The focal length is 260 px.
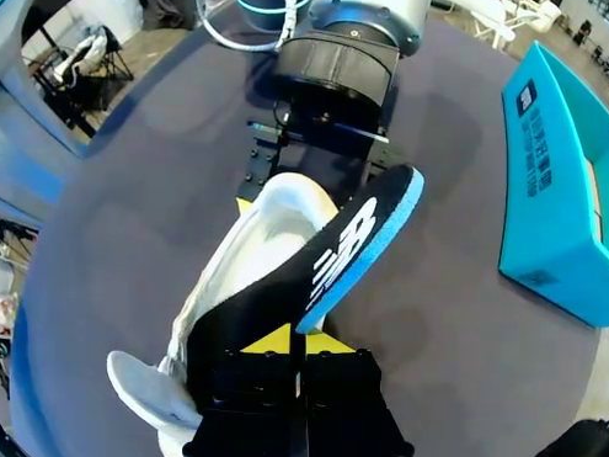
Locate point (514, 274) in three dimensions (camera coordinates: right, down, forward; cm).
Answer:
(23.8, 5.1, 21.8)

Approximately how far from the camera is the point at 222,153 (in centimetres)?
29.4

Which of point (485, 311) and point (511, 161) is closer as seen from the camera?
point (485, 311)

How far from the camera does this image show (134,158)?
0.981 ft

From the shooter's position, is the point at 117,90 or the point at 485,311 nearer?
the point at 485,311

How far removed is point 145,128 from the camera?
0.316 m

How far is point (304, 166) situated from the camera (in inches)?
11.18

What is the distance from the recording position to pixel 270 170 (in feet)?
0.664

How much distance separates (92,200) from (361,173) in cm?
36.9

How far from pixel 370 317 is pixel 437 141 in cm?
23.6

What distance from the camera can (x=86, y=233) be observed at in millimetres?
265

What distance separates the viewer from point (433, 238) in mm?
254

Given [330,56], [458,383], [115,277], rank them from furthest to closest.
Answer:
[115,277]
[458,383]
[330,56]

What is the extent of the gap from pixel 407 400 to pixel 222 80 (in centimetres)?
48.1

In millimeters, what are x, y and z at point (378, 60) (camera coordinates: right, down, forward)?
(38, -86, 109)

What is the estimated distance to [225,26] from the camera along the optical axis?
40.3 cm

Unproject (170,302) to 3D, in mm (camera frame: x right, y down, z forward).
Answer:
(-141, 78, 238)

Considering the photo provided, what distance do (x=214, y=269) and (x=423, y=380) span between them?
223mm

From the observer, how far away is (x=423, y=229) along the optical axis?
25.7 centimetres

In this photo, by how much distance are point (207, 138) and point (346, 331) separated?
27.8cm

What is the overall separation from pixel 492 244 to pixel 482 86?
1.018ft

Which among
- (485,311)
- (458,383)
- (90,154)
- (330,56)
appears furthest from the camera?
(90,154)

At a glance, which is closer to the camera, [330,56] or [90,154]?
[330,56]
